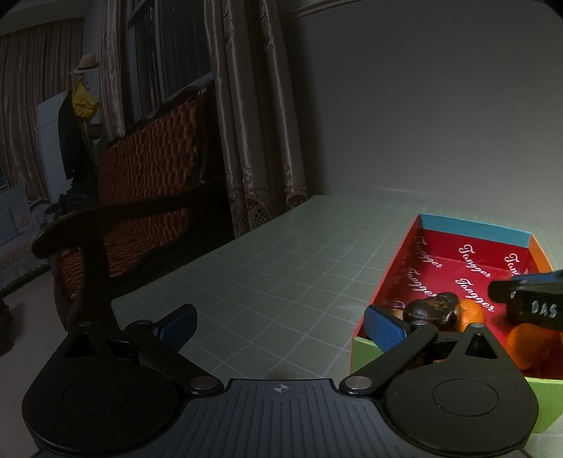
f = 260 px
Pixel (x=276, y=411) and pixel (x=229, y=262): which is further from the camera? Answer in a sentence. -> My answer is pixel (x=229, y=262).
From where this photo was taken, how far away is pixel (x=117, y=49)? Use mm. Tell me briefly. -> Estimated at 1219 mm.
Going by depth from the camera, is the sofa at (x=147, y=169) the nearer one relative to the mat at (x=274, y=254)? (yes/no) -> no
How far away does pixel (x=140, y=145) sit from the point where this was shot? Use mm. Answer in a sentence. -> I'd estimate 1034 mm.
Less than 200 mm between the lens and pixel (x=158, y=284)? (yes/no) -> no
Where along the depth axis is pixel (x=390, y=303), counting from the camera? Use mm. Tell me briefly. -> Maybe 218 mm.
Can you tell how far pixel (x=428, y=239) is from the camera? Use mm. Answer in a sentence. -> The depth is 304 mm.
